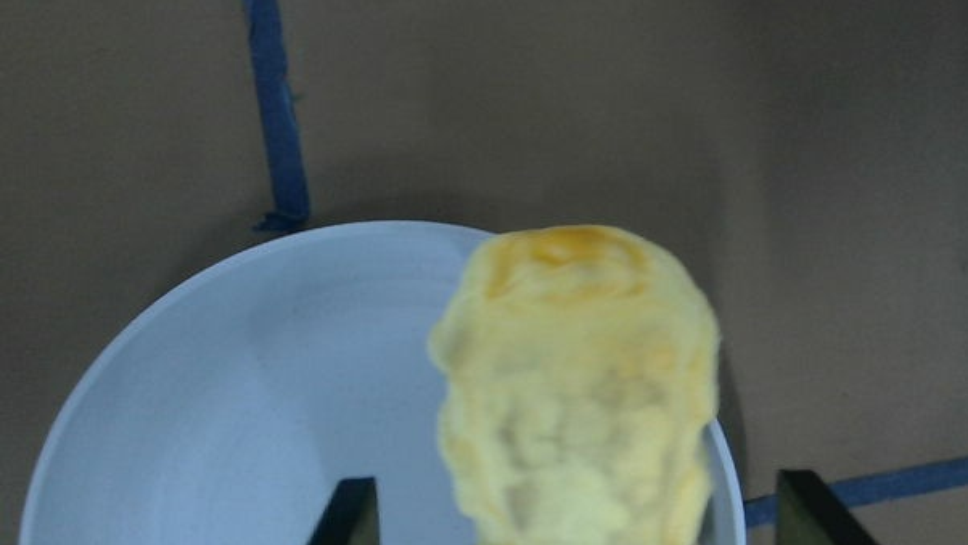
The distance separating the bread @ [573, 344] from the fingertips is 1.3 inches.
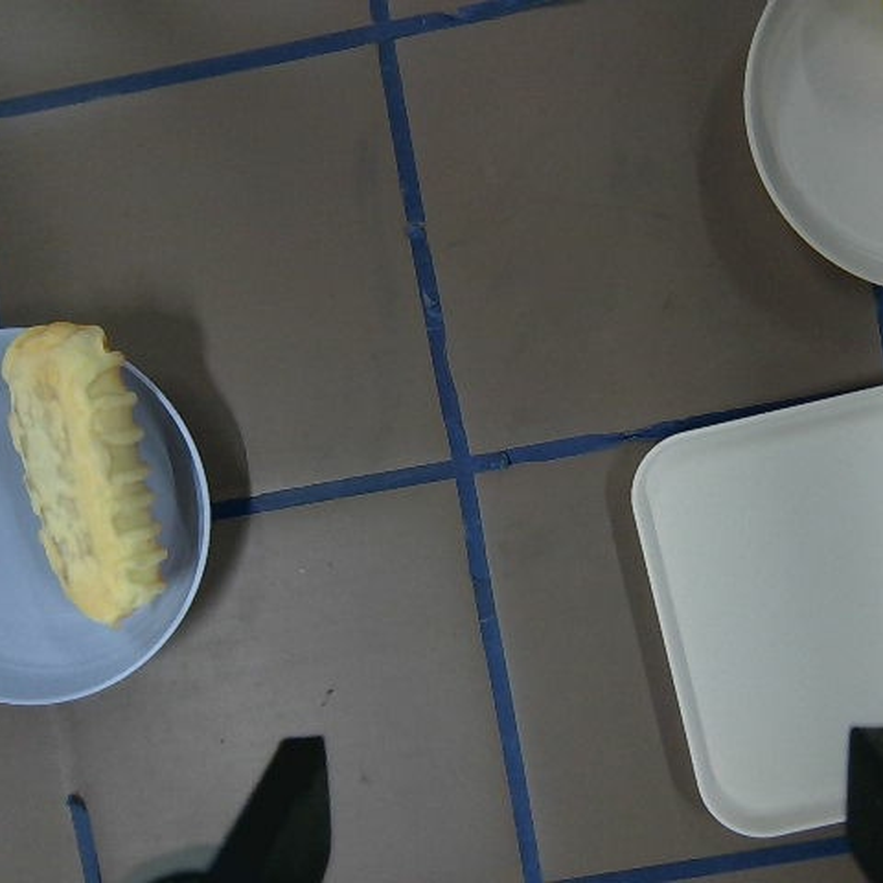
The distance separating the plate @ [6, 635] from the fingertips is 17.1 inches.
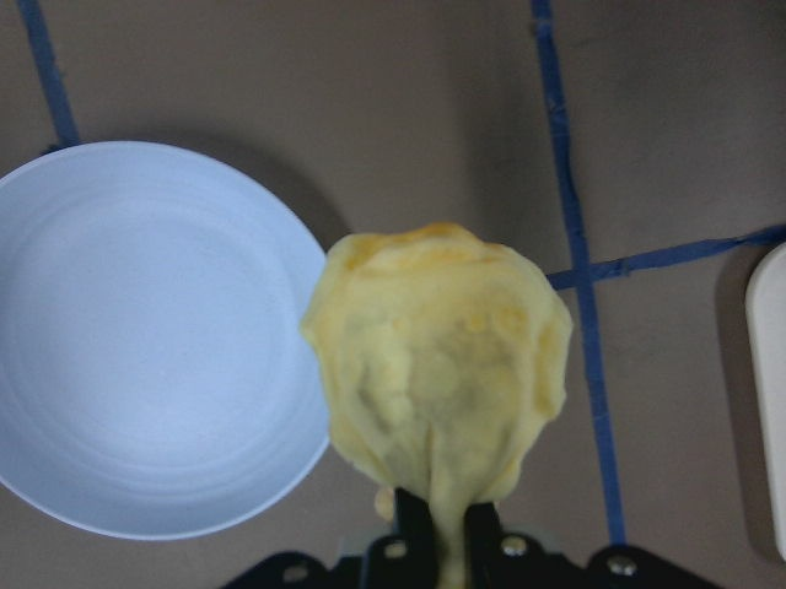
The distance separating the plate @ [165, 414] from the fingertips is 7.2 inches.
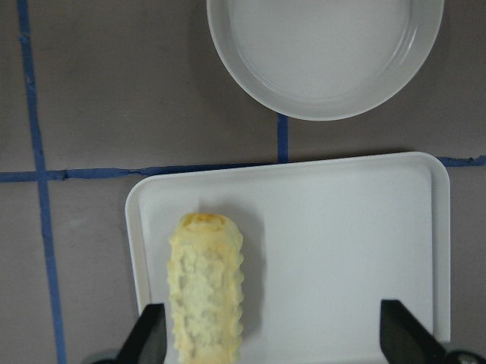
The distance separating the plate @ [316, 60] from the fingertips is 8.0 inches.
